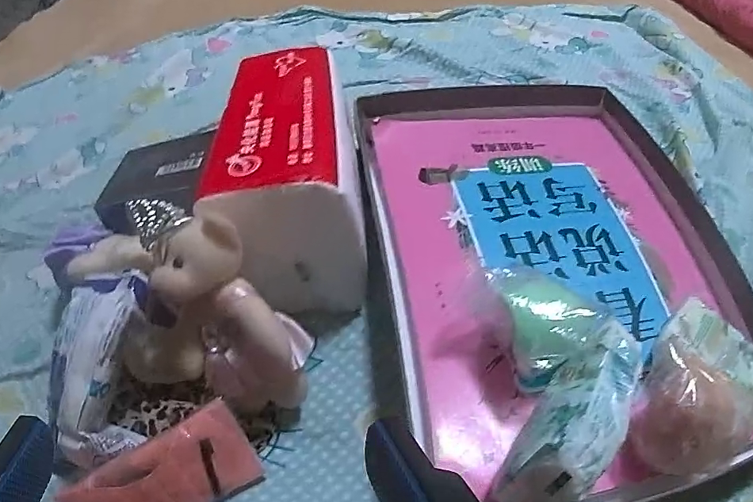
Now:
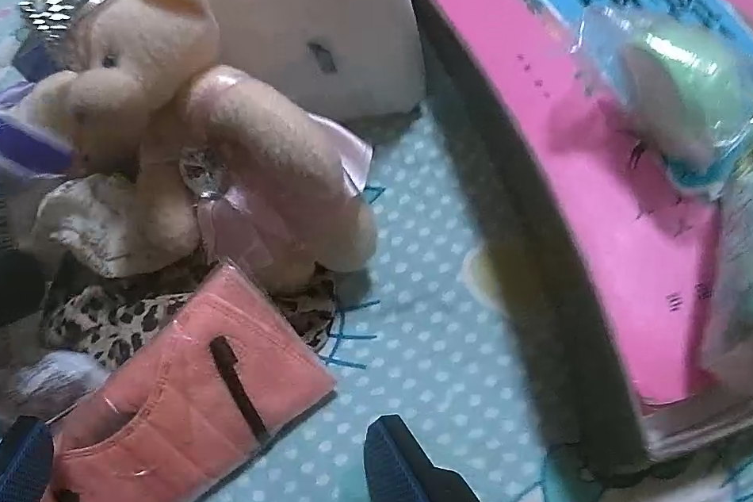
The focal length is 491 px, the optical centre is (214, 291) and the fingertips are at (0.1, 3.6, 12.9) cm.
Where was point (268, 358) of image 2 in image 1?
[231, 453]
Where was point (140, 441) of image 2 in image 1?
[148, 488]
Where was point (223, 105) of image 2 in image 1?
[235, 306]
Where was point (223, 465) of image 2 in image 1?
out of view
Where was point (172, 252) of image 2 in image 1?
[183, 375]
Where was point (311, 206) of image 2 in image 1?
[272, 371]
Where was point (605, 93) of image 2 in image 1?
[487, 318]
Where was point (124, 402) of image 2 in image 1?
[143, 464]
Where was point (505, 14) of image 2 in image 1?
[441, 247]
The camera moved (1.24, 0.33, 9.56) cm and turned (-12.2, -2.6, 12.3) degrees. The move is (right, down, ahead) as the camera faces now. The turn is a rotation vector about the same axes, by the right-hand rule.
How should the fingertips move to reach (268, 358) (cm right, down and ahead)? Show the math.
Same point in image 1: (231, 453)
Lens distortion: too large to triangulate
Depth by eye ≈ 12.1 cm
Right of the camera = (x − centre x) × depth ÷ focal length = (268 − 214) × 12.1 ÷ 491 = 1.3 cm
Down from the camera = (y − centre y) × depth ÷ focal length = (358 − 291) × 12.1 ÷ 491 = 1.7 cm
From the fingertips = (right, down, depth) − fingertips = (1.3, 1.7, 12.1) − (0.1, 3.6, 12.9) = (1.2, -1.9, -0.8) cm
If I closed now, would that point be between the fingertips? no
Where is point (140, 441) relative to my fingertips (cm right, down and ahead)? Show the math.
Same point in image 1: (148, 488)
Lens distortion: too large to triangulate
Depth by eye ≈ 11.7 cm
Right of the camera = (x − centre x) × depth ÷ focal length = (140 − 214) × 11.7 ÷ 491 = -1.8 cm
Down from the camera = (y − centre y) × depth ÷ focal length = (441 − 291) × 11.7 ÷ 491 = 3.6 cm
From the fingertips = (right, down, depth) − fingertips = (-1.8, 3.6, 11.7) − (0.1, 3.6, 12.9) = (-1.9, 0.0, -1.2) cm
If I closed now, would that point be between the fingertips? yes
